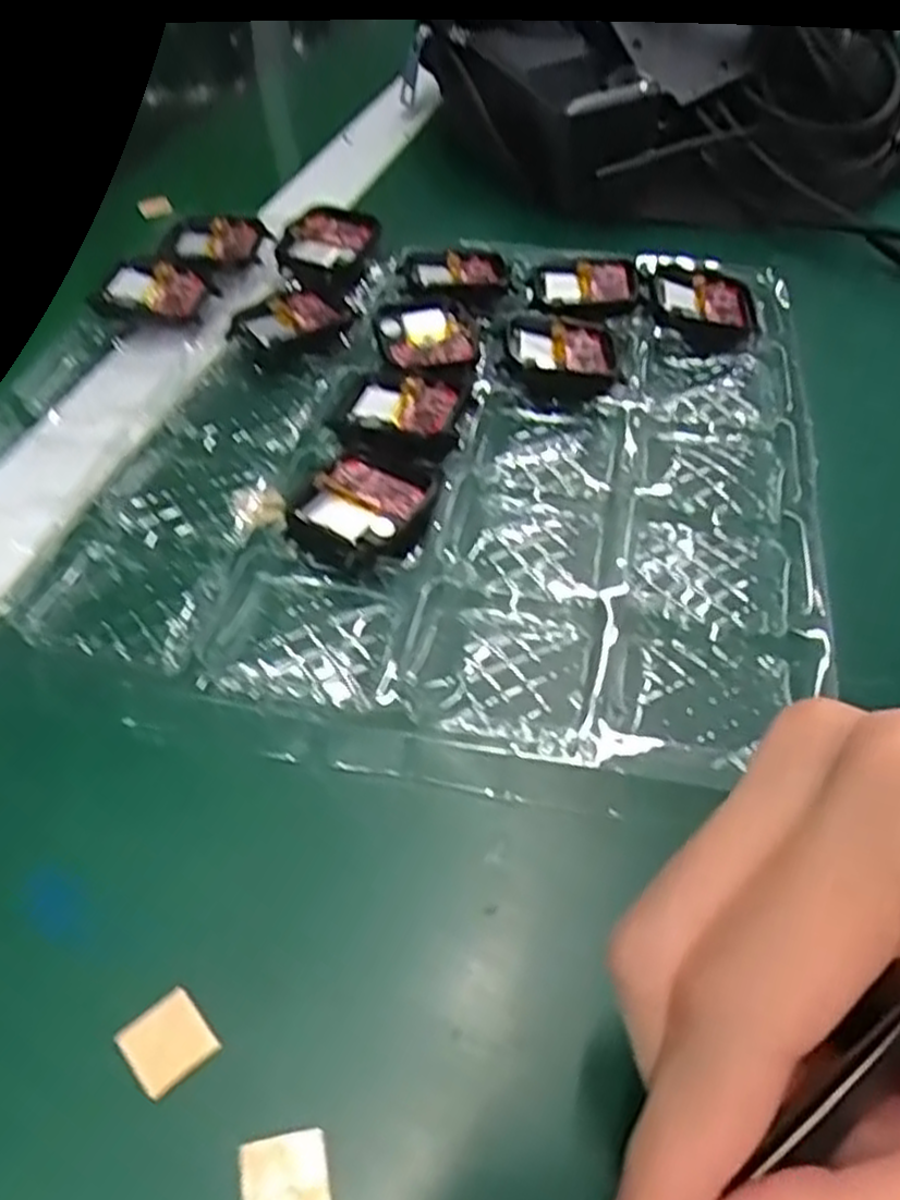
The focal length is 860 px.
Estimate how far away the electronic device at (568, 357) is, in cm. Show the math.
Endpoints: (504, 357), (616, 357)
True size ≈ 4.3 cm
Size in pixels = 616 - 504 = 112 px
Depth = focal length · true size / size in pixels = 860 · 4.3 / 112 = 33.0 cm
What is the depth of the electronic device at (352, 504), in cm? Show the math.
Endpoints: (285, 510), (433, 509)
True size ≈ 4.7 cm
Size in pixels = √((433 - 285)² + (510 - 509)²) = 148 px
Depth = focal length · true size / size in pixels = 860 · 4.7 / 148 = 27.3 cm
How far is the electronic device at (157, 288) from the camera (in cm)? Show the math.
Endpoints: (103, 283), (208, 299)
True size ≈ 4.4 cm
Size in pixels = √((208 - 103)² + (299 - 283)²) = 106 px
Depth = focal length · true size / size in pixels = 860 · 4.4 / 106 = 35.7 cm
